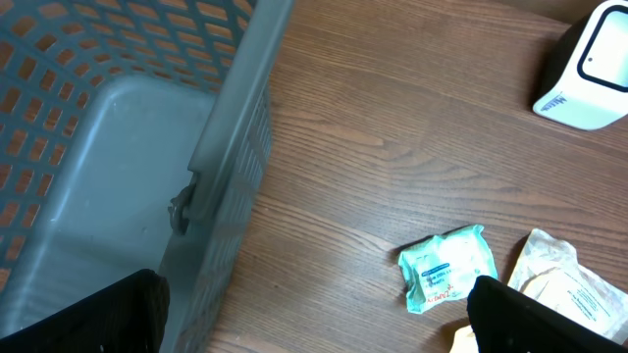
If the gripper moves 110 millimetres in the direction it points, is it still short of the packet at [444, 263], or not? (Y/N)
Y
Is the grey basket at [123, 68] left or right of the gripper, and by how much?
Left 23.2 centimetres
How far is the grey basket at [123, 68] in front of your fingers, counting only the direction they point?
33.0 centimetres
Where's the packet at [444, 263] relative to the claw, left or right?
Right
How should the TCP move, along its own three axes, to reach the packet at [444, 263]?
Right 14.9 centimetres / down 17.8 centimetres / forward 21.5 centimetres
